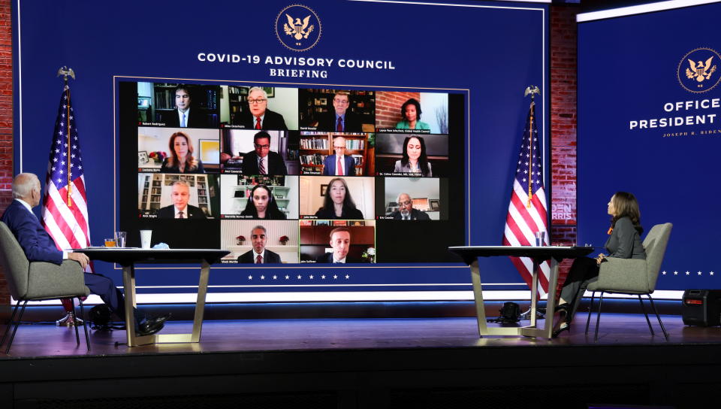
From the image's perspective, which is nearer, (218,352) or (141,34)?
(218,352)

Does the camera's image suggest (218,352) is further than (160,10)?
No

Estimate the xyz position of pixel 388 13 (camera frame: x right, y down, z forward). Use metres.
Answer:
(0.31, -2.06, 7.78)

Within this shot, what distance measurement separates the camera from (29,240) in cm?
470

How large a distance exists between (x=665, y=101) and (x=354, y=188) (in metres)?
3.50

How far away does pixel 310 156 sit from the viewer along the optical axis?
24.4 feet

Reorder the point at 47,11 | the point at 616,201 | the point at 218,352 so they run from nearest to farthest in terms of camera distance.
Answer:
1. the point at 218,352
2. the point at 616,201
3. the point at 47,11

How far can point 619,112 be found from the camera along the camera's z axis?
26.2ft

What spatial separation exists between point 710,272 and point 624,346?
3.40 m

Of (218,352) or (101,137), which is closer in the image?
(218,352)

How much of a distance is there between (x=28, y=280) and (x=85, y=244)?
218cm

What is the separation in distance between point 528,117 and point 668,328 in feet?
9.18

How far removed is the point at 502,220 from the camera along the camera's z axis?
7871 millimetres

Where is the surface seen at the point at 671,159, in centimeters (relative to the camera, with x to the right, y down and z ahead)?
(332, -48, 768)

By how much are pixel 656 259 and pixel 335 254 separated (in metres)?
3.26

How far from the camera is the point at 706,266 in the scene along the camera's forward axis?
294 inches

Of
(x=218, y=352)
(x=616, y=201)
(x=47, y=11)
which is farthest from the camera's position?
(x=47, y=11)

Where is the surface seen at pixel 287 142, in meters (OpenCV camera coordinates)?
(-0.76, -0.64, 7.41)

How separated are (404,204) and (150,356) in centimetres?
391

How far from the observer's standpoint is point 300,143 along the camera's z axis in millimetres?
7434

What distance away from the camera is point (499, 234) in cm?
785

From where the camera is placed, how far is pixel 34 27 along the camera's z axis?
704cm

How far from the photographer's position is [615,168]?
7961mm
